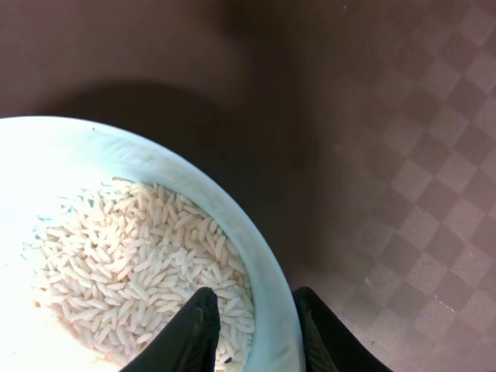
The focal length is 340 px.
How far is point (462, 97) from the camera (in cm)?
12.4
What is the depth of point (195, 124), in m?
0.122
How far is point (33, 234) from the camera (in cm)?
10.6
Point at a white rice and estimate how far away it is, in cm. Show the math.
Pixel: (132, 248)
Edge pixels: (36, 267), (248, 279)
Size in the image = √((248 − 36)² + (279 − 267)²) = 212 px
True size ≈ 6.8 cm
Depth = focal length × true size / size in the image = 340 × 6.8 / 212 = 10.9 cm
